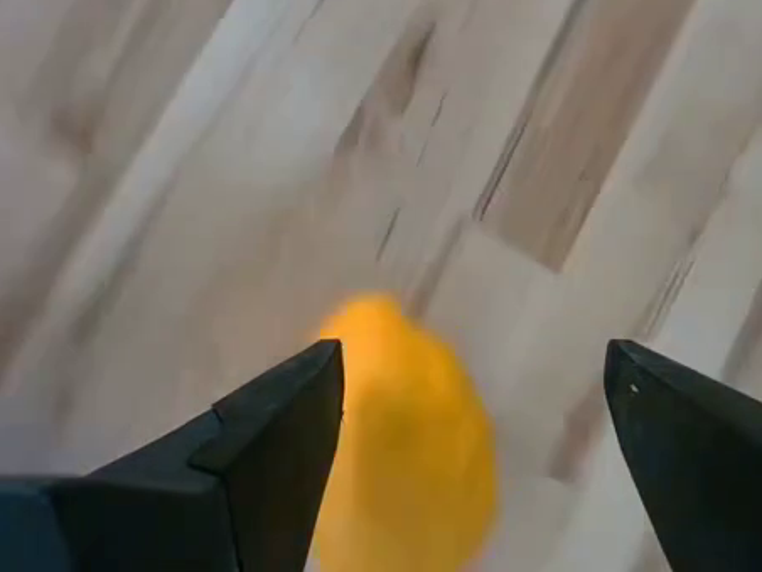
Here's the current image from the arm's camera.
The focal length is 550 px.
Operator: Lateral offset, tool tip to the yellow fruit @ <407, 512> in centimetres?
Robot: 1.5 cm left to line up with the yellow fruit @ <407, 512>.
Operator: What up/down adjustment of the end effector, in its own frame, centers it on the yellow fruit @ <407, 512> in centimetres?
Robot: Shift 3.5 cm down to line up.
